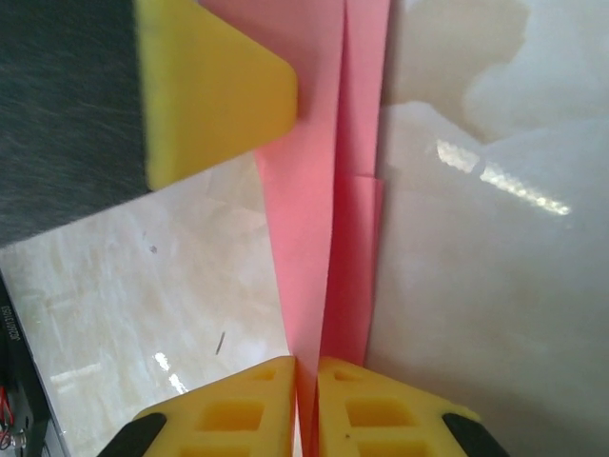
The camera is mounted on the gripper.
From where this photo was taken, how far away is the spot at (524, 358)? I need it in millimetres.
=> ~69 millimetres.
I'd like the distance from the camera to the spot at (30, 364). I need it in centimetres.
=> ~28.2 centimetres.
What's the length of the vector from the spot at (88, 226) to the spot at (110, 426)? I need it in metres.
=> ~0.105 metres.
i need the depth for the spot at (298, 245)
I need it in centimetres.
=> ~9.7 centimetres.
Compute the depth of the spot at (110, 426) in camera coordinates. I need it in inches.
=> ~7.5 inches.
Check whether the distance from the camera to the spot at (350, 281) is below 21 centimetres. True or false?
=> True.
